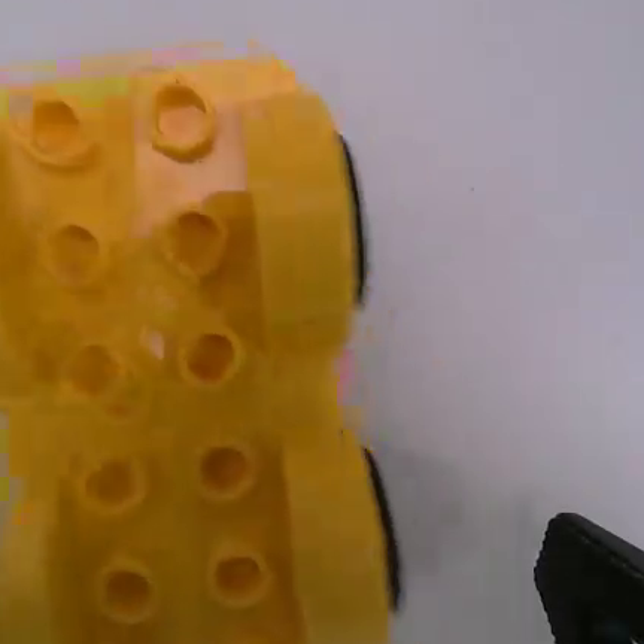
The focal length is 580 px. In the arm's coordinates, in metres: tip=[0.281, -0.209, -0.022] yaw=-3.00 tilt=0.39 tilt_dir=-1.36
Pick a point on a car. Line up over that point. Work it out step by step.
Car: pixel (160, 453)
Going straight down, the gripper lands at: (263, 550)
Error right in the picture: about -0.013 m
Error up in the picture: about 0.020 m
Picture right, in the arm's axes = (cos(yaw), sin(yaw)) = (cos(-3.00), sin(-3.00)) = (-0.990, -0.141)
Picture up, in the arm's axes = (-sin(yaw), cos(yaw)) = (0.141, -0.990)
Move = error right * picture right + error up * picture up = -0.013 * (-0.990, -0.141) + 0.020 * (0.141, -0.990) = (0.016, -0.018) m
Target = tip + move = (0.281, -0.209) + (0.016, -0.018) = (0.297, -0.227) m
Length of the move = sqrt(0.016^2 + (-0.018)^2) = 0.024 m
Lined up before moving (within 0.02 m)? 0.024 >= 0.02, so no
